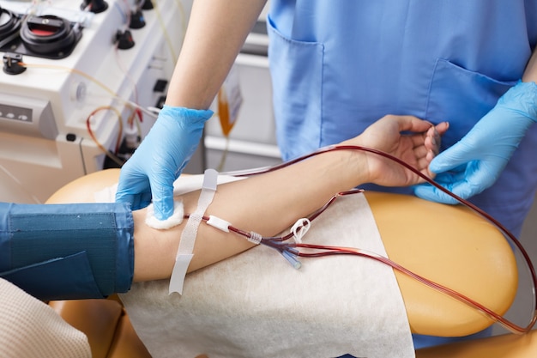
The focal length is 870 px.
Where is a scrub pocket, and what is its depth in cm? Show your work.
Location: (296, 92)
Edge pixels: (268, 16), (301, 152)
Span in pixels = sqrt((301 - 268)^2 + (152 - 16)^2) = 140 px
Physical span: about 18.3 cm
Depth = focal length * physical span / span in pixels = 870 * 18.3 / 140 = 113.7 cm
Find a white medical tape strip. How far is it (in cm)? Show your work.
Location: (192, 232)
Edge pixels: (170, 294), (214, 169)
Span in pixels = sqrt((214 - 170)^2 + (294 - 169)^2) = 133 px
Physical span: about 14.5 cm
Depth = focal length * physical span / span in pixels = 870 * 14.5 / 133 = 94.8 cm
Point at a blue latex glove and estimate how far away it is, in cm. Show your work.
Location: (161, 160)
Edge pixels: (133, 209), (191, 109)
Span in pixels = sqrt((191 - 133)^2 + (209 - 109)^2) = 116 px
Physical span: about 13.3 cm
Depth = focal length * physical span / span in pixels = 870 * 13.3 / 116 = 99.8 cm
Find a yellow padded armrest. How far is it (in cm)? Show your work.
Location: (446, 261)
Edge pixels: (376, 192), (491, 323)
Span in pixels = sqrt((491 - 376)^2 + (323 - 192)^2) = 174 px
Physical span: about 19.5 cm
Depth = focal length * physical span / span in pixels = 870 * 19.5 / 174 = 97.5 cm
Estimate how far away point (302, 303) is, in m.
0.927
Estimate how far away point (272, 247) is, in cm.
97.8
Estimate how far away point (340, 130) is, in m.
1.139
